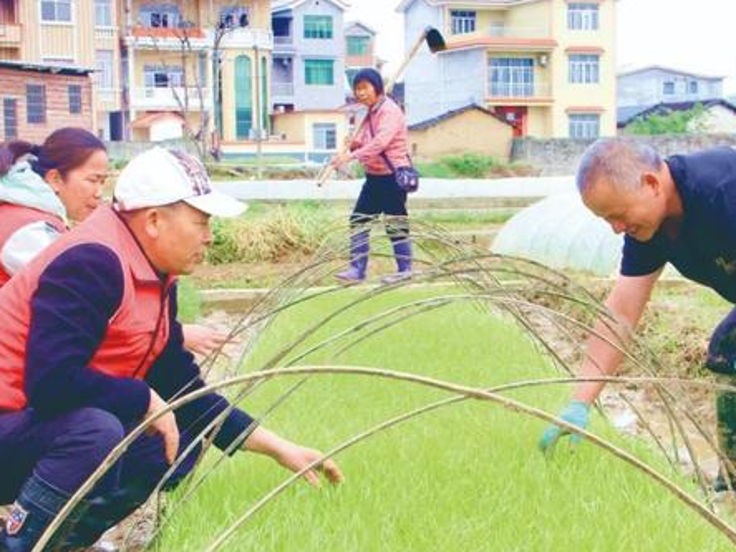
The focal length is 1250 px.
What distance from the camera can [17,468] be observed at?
9.72 ft

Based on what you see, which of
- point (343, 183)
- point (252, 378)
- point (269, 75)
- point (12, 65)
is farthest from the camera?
point (269, 75)

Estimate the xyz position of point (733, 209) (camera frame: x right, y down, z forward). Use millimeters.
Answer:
(957, -174, 3238)

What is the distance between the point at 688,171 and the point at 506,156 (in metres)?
31.9

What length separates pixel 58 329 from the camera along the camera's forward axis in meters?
2.79

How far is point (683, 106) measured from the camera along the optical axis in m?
42.3

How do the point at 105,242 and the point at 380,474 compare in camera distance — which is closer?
the point at 105,242

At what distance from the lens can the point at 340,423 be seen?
4.14 m

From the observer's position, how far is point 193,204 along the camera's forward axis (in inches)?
114

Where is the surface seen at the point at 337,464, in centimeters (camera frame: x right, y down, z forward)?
(-9, 53, 352)

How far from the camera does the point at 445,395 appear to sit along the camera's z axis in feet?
14.5

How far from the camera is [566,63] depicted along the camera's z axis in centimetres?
4092

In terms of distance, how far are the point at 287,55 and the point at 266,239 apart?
32556 millimetres

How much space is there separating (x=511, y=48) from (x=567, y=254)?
31.0 meters

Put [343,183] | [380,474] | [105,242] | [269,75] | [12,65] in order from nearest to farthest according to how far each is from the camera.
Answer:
1. [105,242]
2. [380,474]
3. [343,183]
4. [12,65]
5. [269,75]

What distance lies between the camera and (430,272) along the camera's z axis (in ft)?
10.6

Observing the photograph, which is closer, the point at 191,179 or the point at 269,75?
the point at 191,179

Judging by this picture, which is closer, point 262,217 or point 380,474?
point 380,474

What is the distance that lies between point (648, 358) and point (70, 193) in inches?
68.5

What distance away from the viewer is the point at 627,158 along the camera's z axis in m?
3.19

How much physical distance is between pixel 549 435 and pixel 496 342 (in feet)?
8.07

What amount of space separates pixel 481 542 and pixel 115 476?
94 centimetres

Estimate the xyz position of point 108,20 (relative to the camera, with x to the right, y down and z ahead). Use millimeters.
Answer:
(-8102, -7976, 39408)
